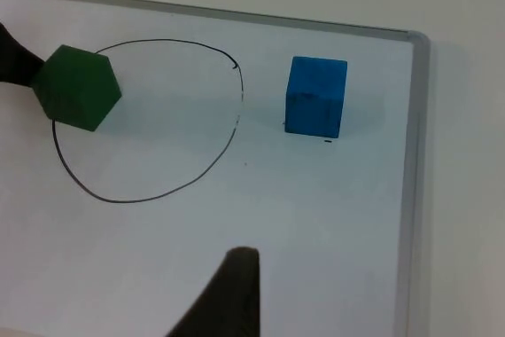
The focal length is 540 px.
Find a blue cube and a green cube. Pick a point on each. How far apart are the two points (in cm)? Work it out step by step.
Blue cube: at (315, 97), depth ≈ 44.7 cm
Green cube: at (78, 87), depth ≈ 45.8 cm
Difference across the image ≈ 20.0 cm
Depth difference = 45.8 − 44.7 = 1.1 cm
Straight-line distance = √(difference across the image² + depth difference²) = √(20.0² + 1.1²) = 20.0 cm
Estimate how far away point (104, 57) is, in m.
0.483
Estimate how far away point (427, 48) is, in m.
0.562
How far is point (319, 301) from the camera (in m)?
0.384
